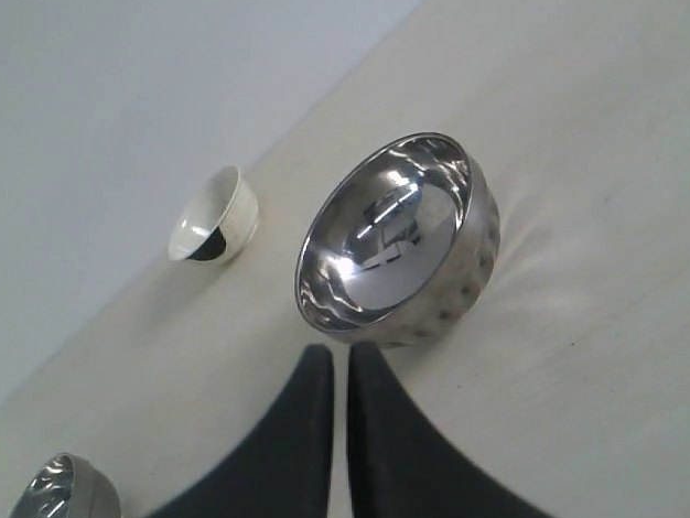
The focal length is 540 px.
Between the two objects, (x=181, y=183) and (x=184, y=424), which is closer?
(x=184, y=424)

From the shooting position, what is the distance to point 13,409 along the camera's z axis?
36.00 inches

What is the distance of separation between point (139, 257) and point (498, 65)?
58.3 cm

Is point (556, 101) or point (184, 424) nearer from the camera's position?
point (556, 101)

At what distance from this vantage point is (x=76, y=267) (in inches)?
31.51

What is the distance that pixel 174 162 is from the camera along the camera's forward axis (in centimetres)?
70.7

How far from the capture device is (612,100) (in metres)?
0.335

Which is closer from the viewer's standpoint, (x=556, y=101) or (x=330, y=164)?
(x=556, y=101)

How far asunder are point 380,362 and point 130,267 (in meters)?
0.781

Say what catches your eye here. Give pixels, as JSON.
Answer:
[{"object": "white bowl", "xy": [216, 219]}]

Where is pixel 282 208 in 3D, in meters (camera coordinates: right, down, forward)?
(-0.068, -0.055, 0.589)

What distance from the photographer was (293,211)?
56.8 centimetres

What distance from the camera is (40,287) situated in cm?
81.6

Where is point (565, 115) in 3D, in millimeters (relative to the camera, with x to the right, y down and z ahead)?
(145, -94, 356)

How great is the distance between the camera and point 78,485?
45.0 cm

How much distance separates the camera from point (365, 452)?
7.8 centimetres

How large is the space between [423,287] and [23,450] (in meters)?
0.737
